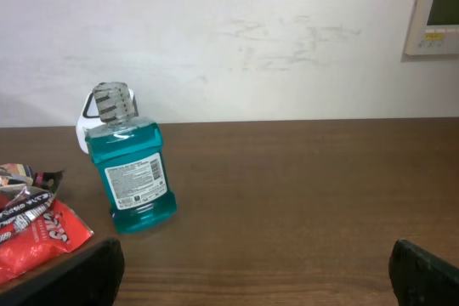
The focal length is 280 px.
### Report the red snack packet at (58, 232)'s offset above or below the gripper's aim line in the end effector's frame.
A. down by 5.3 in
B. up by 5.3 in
A.

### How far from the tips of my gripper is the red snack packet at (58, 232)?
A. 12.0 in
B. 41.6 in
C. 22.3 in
A.

